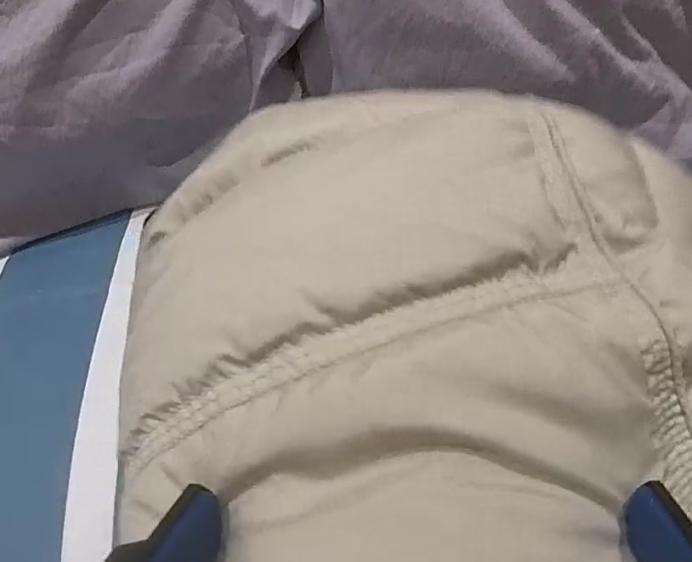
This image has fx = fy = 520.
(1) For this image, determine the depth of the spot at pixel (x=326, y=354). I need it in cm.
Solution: The spot at pixel (x=326, y=354) sits about 12.1 centimeters away.
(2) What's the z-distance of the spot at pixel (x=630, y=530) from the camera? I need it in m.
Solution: Looks like 0.094 meters.
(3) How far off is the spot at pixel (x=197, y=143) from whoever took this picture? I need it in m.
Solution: 0.368 meters.
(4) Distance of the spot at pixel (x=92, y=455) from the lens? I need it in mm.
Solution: About 232 millimeters from the camera.
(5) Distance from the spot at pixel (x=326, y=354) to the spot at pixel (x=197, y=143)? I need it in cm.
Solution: Best guess: 29.5 centimeters.
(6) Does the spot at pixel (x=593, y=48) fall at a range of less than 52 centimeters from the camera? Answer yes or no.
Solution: Yes
